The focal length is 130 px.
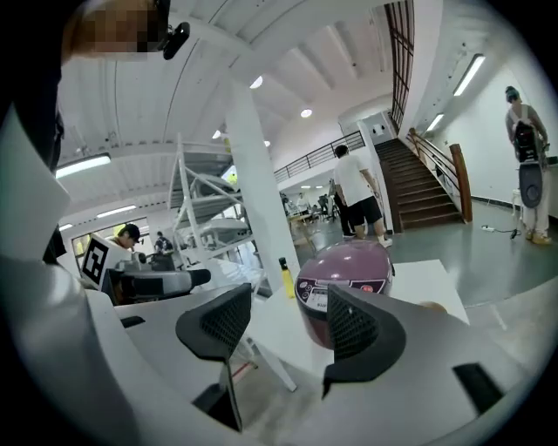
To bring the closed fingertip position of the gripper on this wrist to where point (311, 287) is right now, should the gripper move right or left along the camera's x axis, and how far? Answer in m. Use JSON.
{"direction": "right", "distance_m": 0.069}

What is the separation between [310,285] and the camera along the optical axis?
11.85 inches

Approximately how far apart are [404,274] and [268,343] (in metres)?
0.626

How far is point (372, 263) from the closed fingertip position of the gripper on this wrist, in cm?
28.3

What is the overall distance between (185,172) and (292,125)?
26.165 ft

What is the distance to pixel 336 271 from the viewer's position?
305 mm

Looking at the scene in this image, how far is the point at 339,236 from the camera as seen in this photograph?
10.001 feet

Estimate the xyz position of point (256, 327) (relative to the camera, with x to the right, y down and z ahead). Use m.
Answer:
(-0.118, 0.429, 0.446)

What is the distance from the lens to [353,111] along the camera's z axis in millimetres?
4971

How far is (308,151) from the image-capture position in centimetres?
668.8

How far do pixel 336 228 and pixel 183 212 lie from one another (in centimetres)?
372.8

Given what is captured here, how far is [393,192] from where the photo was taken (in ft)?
6.029

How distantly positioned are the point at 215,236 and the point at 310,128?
302.23 inches

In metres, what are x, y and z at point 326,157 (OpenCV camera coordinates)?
(2.055, -3.274, 6.089)

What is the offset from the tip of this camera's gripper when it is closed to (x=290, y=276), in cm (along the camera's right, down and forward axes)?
(3.1, 20.1, 47.9)

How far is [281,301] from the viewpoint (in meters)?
0.578

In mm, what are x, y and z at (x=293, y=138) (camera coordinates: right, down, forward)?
(447, -4847, 6912)

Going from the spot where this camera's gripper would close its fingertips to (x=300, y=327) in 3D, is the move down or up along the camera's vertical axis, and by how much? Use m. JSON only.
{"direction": "down", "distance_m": 0.329}

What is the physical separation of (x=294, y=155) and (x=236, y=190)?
695.4 centimetres

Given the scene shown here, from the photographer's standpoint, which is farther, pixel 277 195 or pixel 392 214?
pixel 392 214

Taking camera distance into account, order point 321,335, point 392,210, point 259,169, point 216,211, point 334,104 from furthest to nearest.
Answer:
point 334,104 → point 392,210 → point 216,211 → point 259,169 → point 321,335

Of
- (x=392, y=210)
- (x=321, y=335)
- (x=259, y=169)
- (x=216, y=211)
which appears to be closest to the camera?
(x=321, y=335)

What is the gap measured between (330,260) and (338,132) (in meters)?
7.459

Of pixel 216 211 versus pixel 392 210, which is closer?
pixel 216 211

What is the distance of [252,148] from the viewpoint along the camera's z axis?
3.340 ft

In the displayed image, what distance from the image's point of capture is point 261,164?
1.070 metres

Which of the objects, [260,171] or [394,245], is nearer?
[260,171]
